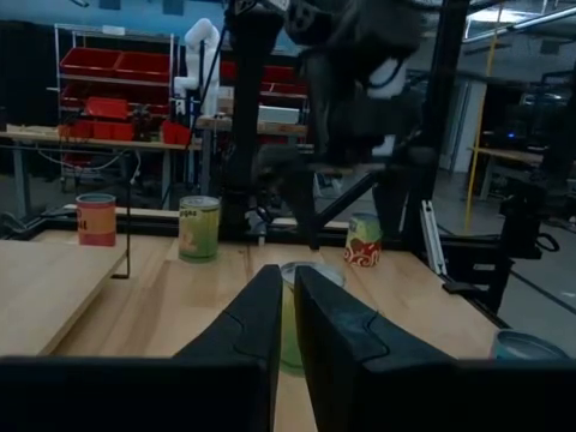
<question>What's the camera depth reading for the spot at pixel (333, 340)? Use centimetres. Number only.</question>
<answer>7.3</answer>
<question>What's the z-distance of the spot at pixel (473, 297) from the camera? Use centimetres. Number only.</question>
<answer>64.8</answer>
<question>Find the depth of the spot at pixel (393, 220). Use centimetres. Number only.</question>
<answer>40.0</answer>
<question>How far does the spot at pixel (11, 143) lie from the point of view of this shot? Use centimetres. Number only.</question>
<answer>343.4</answer>
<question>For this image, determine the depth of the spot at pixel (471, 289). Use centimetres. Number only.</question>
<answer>65.9</answer>
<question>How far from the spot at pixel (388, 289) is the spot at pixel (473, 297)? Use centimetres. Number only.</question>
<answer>14.1</answer>
